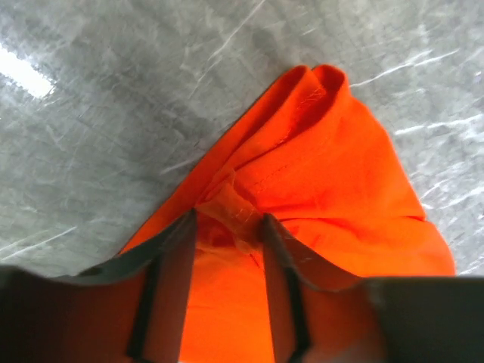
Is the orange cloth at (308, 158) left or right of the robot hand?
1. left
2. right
2. right
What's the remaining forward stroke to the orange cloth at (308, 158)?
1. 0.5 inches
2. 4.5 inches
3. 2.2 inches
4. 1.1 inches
4. 1.1 inches
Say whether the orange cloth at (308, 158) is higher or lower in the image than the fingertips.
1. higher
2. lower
1. higher
